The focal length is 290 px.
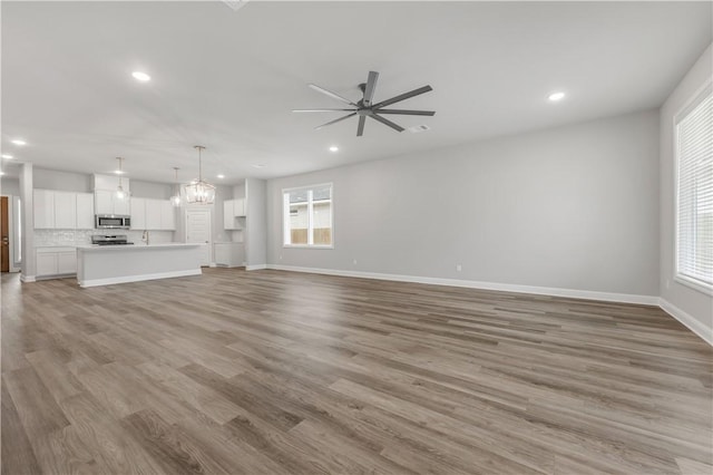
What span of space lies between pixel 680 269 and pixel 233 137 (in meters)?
6.89

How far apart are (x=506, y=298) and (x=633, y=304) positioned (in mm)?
1697

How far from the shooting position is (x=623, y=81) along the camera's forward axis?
3432mm

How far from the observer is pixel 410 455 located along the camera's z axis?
135 cm

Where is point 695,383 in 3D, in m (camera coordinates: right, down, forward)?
(2.41, 1.03, 2.03)

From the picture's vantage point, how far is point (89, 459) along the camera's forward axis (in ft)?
4.36

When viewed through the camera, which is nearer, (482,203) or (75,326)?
(75,326)

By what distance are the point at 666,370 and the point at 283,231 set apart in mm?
8391

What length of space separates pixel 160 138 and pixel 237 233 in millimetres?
5634

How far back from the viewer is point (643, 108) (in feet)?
13.8

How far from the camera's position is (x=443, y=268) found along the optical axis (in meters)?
6.05

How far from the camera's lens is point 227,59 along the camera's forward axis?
9.63ft

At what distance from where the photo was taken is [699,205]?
10.4ft

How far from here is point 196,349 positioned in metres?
2.64

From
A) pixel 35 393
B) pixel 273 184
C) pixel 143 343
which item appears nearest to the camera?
pixel 35 393

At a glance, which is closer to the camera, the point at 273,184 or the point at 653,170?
the point at 653,170

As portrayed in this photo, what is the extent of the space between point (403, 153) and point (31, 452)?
6.43m

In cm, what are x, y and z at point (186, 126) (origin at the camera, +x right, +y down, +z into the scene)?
(-277, -181, 466)

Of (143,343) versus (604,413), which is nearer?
(604,413)

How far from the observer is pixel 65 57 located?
2.85 m

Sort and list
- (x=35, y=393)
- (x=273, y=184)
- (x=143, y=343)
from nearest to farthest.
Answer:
(x=35, y=393) < (x=143, y=343) < (x=273, y=184)

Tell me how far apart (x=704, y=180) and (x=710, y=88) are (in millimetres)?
911

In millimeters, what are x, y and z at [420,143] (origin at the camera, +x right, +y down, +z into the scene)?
(1277, -1877, 5699)
